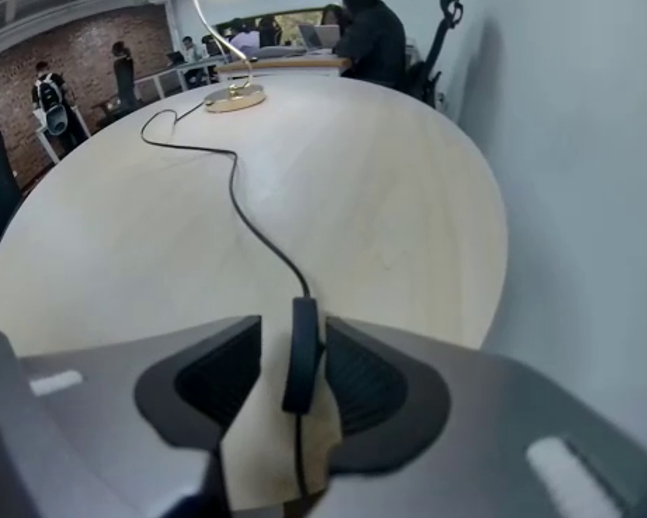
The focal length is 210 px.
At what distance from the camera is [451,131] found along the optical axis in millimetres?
316

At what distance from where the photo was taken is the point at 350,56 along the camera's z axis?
84.6 centimetres

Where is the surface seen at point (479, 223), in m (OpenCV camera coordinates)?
(0.159, -0.029, 0.193)

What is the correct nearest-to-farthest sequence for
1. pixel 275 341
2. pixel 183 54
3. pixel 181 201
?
pixel 275 341
pixel 181 201
pixel 183 54

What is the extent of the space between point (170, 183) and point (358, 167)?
9.55 inches

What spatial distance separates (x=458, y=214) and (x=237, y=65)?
1.368 meters

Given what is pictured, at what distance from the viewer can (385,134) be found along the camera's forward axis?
294 millimetres

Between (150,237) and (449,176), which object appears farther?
(449,176)

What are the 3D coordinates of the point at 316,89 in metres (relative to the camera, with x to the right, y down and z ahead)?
(-0.005, -0.444, 0.449)

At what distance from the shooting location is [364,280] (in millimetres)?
159

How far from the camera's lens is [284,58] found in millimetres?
857

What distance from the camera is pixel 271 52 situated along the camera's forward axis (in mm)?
911

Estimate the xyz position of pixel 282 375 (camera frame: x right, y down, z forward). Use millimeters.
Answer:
(-22, 71, 122)

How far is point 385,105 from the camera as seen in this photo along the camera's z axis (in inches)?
14.70

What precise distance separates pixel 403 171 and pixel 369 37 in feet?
3.874

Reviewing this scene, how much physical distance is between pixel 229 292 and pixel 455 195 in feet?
0.807

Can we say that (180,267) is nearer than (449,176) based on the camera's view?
Yes

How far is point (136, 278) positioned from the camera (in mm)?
145

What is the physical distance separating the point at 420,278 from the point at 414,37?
369.1cm

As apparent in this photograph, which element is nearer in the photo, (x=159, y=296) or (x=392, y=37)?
(x=159, y=296)

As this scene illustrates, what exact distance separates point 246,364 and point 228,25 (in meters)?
3.276

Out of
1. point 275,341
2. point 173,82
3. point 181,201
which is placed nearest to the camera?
point 275,341

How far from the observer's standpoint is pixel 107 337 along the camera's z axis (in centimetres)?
11.5
